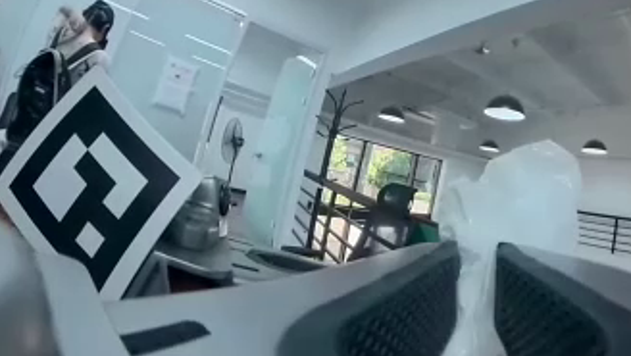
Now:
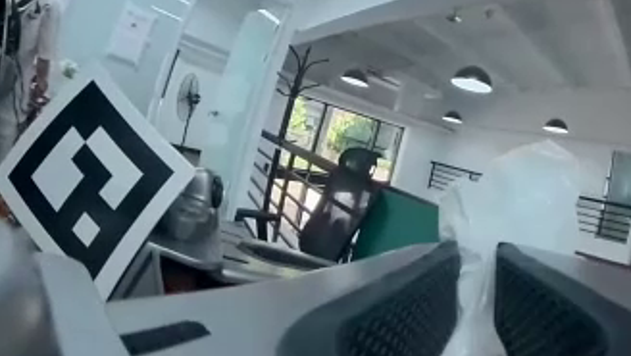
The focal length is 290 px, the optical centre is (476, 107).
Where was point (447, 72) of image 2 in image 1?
[480, 102]
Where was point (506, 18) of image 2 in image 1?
[534, 45]
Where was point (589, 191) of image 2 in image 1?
out of view
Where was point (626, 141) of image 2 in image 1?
out of view
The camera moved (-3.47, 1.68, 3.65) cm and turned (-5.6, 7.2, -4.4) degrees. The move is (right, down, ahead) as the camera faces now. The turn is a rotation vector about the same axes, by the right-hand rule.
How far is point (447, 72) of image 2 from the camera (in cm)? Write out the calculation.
Match in image 1: (480, 102)
Lens distortion: small
Without the rotation = (480, 102) rotated by (5.6, -7.2, 4.4) degrees = (445, 72)
Shift in x = 445 - 447 = -2 px, too small to triangulate
Estimated depth ~ 668.8 cm
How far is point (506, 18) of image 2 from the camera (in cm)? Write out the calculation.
Match in image 1: (534, 45)
Lens distortion: small
Without the rotation = (534, 45) rotated by (5.6, -7.2, 4.4) degrees = (504, 19)
Shift in x = 504 - 506 = -2 px, too small to triangulate
Estimated depth ~ 441.5 cm
